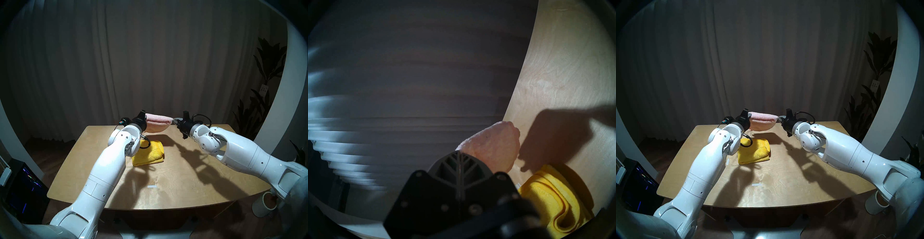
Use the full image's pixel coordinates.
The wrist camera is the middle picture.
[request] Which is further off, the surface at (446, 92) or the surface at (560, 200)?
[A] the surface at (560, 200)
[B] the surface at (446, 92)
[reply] [B]
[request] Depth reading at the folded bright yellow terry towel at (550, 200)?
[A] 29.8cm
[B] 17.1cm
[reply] [B]
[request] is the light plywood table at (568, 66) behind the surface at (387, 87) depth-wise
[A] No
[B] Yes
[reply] [A]
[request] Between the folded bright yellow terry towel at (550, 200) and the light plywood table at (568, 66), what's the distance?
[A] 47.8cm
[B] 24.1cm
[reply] [B]
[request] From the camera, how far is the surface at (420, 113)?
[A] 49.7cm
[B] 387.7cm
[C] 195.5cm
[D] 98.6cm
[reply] [D]
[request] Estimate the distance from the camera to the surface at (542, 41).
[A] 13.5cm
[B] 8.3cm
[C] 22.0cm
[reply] [C]
